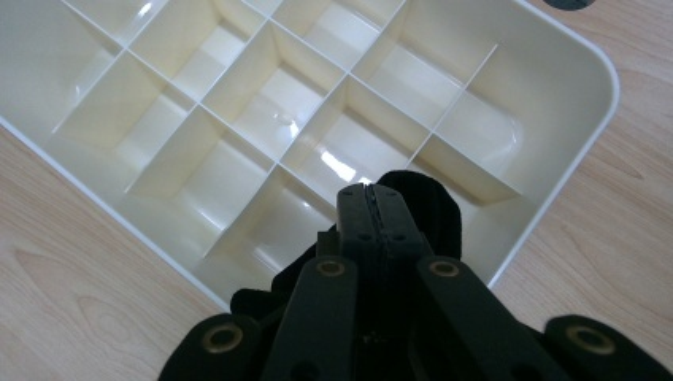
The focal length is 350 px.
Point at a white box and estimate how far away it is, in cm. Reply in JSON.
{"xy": [556, 88], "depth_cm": 18.5}
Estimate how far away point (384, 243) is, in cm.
8.3
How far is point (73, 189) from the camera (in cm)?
24.2
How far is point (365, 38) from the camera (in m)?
0.241
